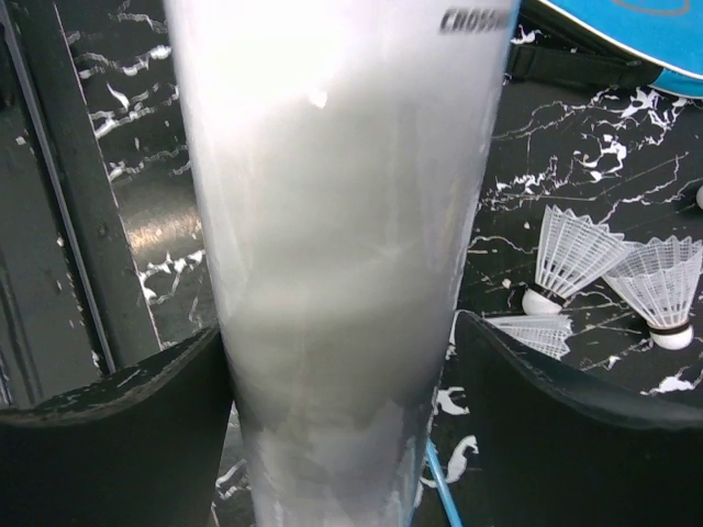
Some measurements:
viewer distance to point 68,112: 318 millimetres
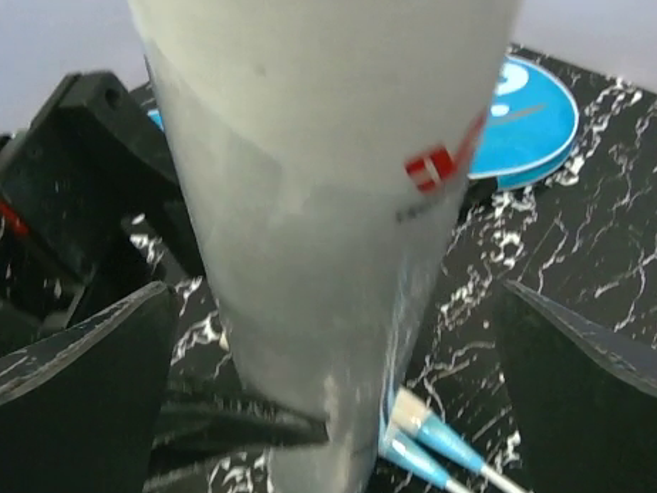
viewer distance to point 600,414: 87 millimetres
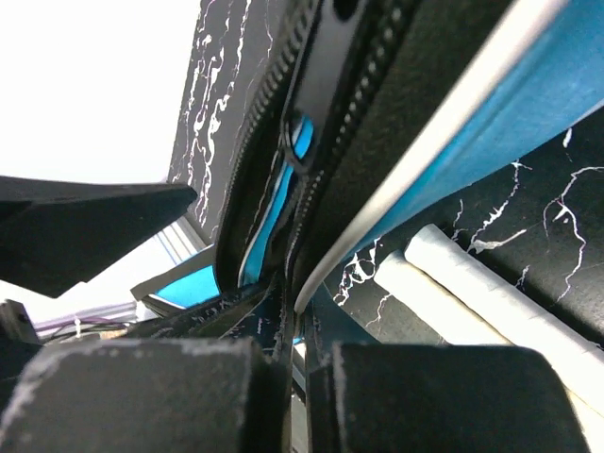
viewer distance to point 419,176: 71 millimetres
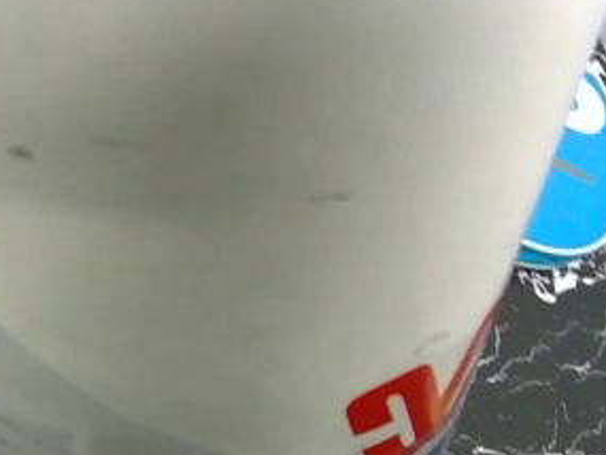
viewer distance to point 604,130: 692 millimetres
